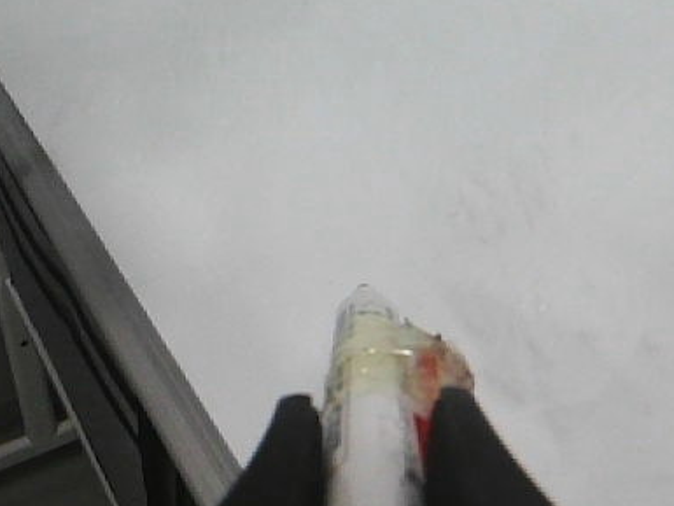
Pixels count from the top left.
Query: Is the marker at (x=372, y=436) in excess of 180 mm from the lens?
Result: Nope.
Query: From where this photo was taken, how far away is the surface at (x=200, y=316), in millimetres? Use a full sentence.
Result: Along the camera's viewing axis, the surface at (x=200, y=316) is 331 mm out.
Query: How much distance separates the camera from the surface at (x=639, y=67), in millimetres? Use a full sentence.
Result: Along the camera's viewing axis, the surface at (x=639, y=67) is 250 mm out.
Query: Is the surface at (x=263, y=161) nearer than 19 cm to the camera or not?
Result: Nope.
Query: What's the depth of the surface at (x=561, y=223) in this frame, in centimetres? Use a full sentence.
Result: Along the camera's viewing axis, the surface at (x=561, y=223) is 25.2 cm out.
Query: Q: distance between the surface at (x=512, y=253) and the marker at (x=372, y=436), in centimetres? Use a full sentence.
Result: Between the surface at (x=512, y=253) and the marker at (x=372, y=436), the distance is 16.2 cm.
